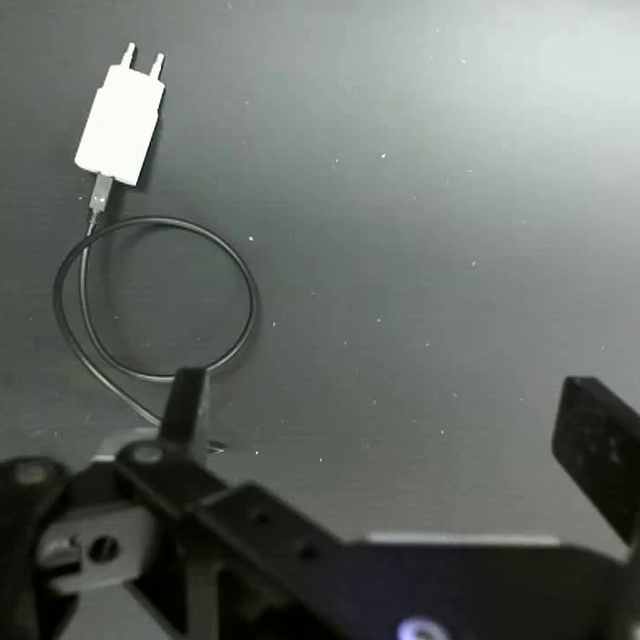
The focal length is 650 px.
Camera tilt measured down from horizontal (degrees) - 78°
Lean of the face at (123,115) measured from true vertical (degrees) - 89°
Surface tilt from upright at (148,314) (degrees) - 90°
